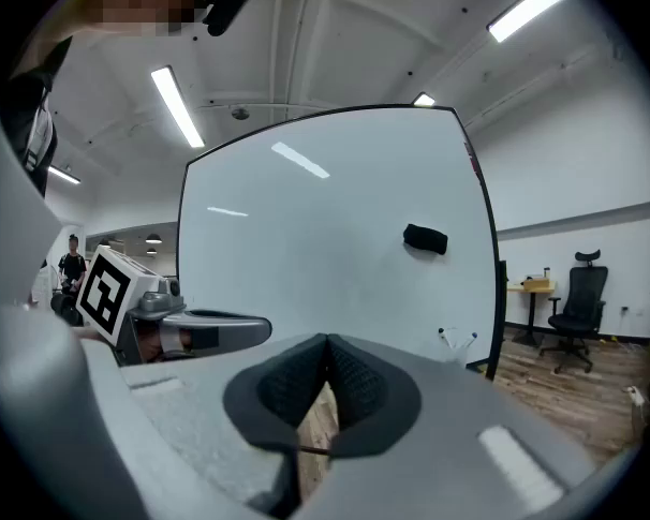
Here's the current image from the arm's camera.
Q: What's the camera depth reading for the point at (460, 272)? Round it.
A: 15 inches
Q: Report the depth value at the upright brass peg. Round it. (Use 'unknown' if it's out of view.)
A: unknown
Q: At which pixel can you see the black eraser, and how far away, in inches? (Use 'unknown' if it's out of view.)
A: (425, 238), 14 inches
